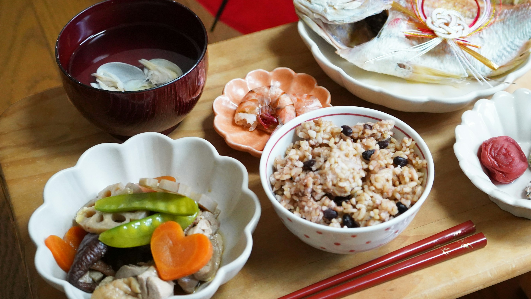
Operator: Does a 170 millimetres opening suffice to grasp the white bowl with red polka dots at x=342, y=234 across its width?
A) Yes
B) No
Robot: A)
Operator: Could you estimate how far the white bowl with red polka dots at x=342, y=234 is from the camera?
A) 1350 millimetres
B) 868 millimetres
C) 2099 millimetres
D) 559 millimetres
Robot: D)
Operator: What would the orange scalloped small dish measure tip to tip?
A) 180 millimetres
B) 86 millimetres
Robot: B)
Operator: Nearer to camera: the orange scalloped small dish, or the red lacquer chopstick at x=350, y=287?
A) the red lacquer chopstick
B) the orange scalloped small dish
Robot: A)
